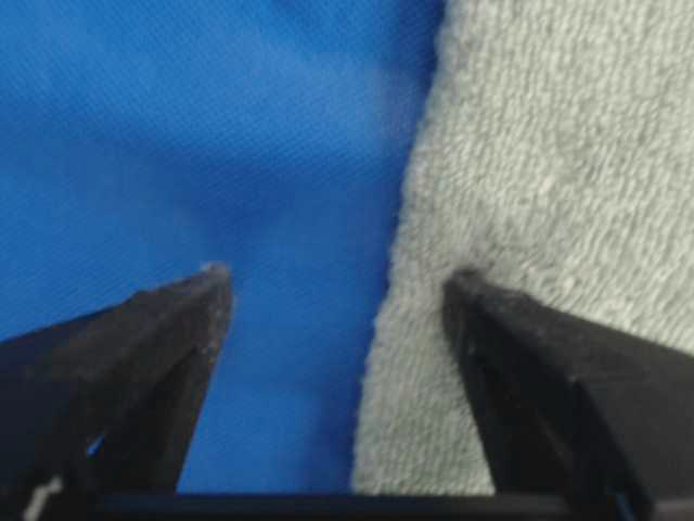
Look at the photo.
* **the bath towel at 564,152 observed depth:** 14.8 cm.
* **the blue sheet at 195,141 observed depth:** 16.0 cm.
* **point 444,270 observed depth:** 15.7 cm.
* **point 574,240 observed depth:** 15.2 cm.
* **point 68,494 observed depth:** 8.7 cm.
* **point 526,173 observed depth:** 14.8 cm.
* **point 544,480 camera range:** 12.1 cm.
